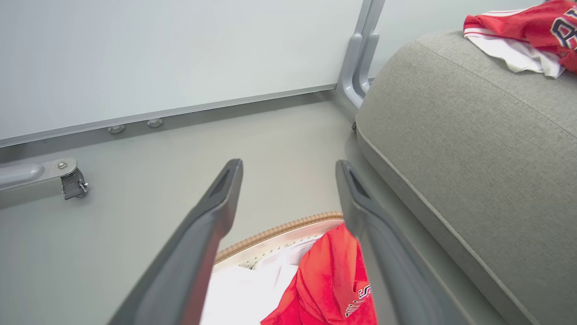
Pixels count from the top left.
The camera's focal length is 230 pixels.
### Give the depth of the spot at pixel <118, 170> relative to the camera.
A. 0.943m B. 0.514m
B

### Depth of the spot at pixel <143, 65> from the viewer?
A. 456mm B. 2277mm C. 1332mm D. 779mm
A

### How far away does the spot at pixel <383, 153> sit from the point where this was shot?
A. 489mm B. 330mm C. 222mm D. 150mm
A

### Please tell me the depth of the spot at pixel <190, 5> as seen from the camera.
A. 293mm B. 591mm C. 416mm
C

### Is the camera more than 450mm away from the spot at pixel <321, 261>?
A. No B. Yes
A

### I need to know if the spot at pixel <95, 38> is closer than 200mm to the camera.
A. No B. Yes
A

